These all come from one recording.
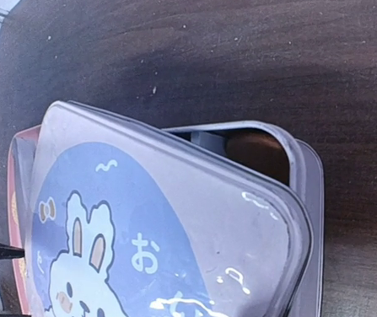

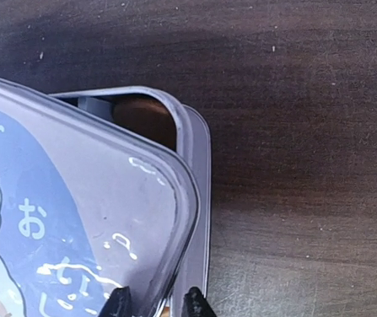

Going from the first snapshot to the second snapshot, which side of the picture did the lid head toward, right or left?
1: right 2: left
2
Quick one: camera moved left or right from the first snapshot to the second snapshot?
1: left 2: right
2
